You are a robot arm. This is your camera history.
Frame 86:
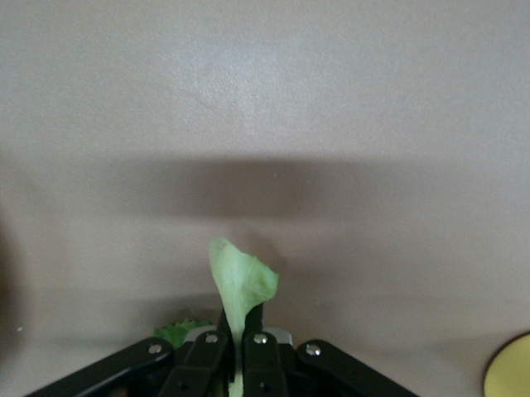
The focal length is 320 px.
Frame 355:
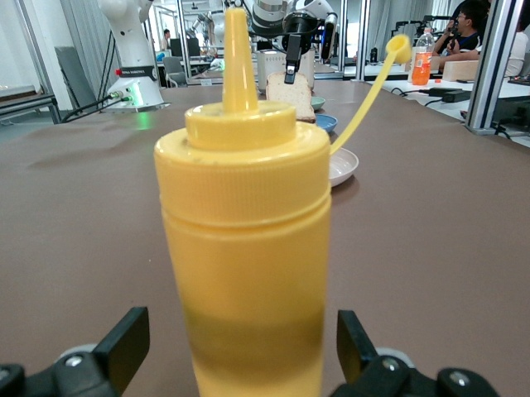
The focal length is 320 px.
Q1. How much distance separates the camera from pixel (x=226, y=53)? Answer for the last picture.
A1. 4 in

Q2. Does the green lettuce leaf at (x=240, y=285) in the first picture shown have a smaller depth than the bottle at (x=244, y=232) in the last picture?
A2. no

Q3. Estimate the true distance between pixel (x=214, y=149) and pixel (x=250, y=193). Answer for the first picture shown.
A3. 1 in

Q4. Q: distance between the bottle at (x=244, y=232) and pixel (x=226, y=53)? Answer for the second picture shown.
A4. 2 in

